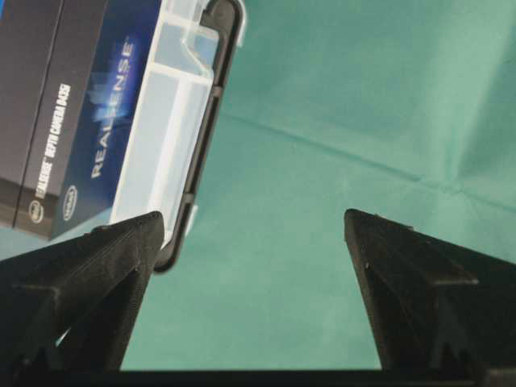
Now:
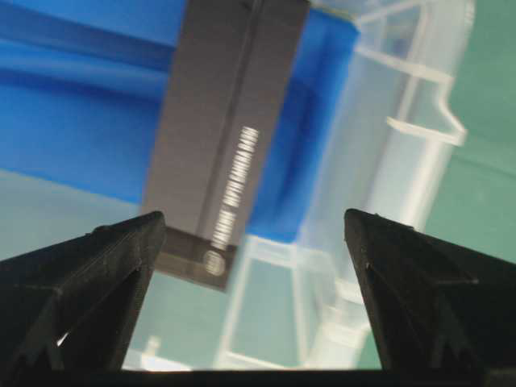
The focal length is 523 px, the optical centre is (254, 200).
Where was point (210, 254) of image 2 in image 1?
[34, 203]
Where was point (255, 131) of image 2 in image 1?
[70, 88]
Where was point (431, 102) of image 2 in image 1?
[177, 45]
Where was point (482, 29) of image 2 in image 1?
[337, 28]
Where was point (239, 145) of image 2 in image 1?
[58, 101]
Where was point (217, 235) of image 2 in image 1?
[39, 185]
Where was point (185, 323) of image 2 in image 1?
hidden
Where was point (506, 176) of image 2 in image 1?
[368, 169]
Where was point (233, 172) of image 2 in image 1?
[52, 126]
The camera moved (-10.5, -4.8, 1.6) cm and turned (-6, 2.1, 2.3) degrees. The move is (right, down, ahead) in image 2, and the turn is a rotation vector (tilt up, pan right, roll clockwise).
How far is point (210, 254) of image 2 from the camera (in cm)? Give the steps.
In image 1: (34, 203)
Lens distortion: small
Without the rotation = (34, 203) rotated by (6, -2.1, -2.3) degrees = (9, 157)
Disparity in x = 9 − 210 = -201 px
Pixels from centre = 9 − 254 = -245 px
Depth = (focal length × move right − pixels from centre × move ahead) / disparity = (523 × (-10.5) − (-245) × 1.6) / (-201) = (-5491.5 − (-392)) / (-201) = -5099.5 / (-201) = 25.4 cm
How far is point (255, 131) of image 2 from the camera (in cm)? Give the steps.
In image 1: (70, 88)
Lens distortion: small
Without the rotation = (70, 88) rotated by (6, -2.1, -2.3) degrees = (37, 35)
Disparity in x = 37 − 255 = -218 px
Pixels from centre = 37 − 254 = -217 px
Depth = (focal length × move right − pixels from centre × move ahead) / disparity = (523 × (-10.5) − (-217) × 1.6) / (-218) = (-5491.5 − (-347.2)) / (-218) = -5144.3 / (-218) = 23.6 cm
